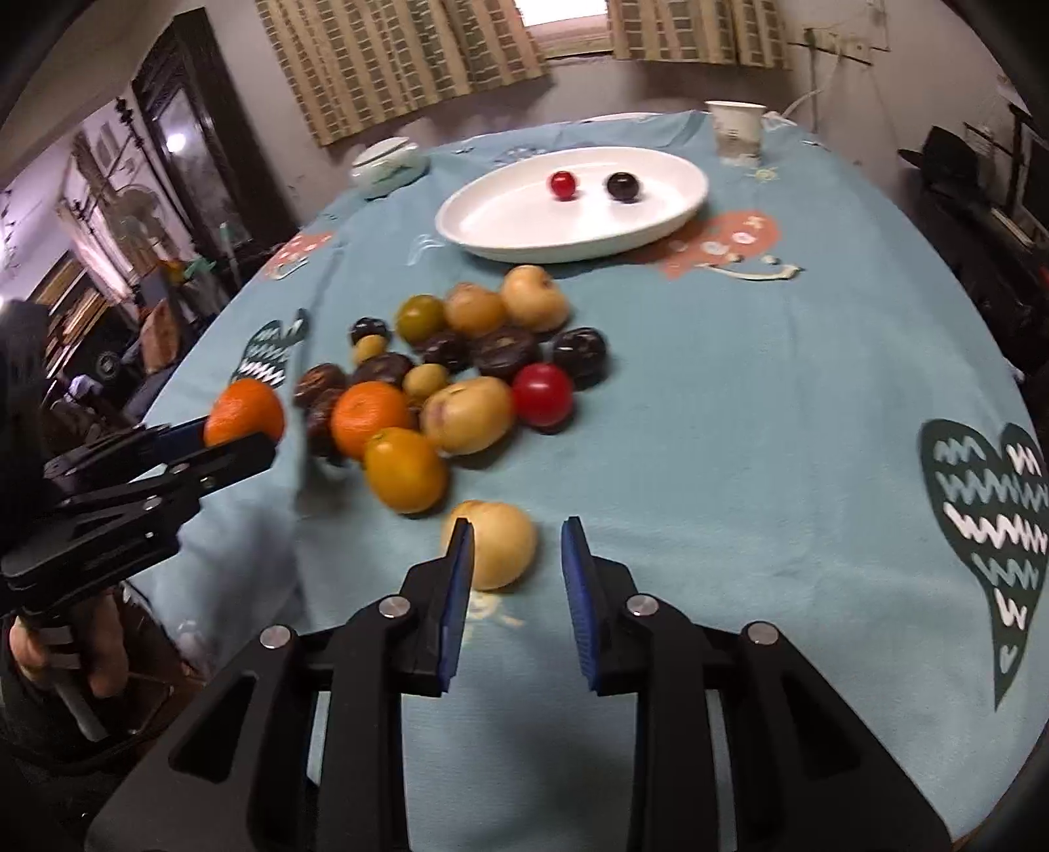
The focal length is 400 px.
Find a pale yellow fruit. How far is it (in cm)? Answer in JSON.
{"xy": [464, 418], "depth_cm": 18.2}
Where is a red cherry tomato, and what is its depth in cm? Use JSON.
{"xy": [541, 386], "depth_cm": 19.1}
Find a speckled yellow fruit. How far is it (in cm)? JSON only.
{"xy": [373, 344], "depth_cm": 26.7}
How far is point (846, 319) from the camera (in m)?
0.185
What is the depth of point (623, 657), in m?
0.065
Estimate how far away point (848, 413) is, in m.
0.155
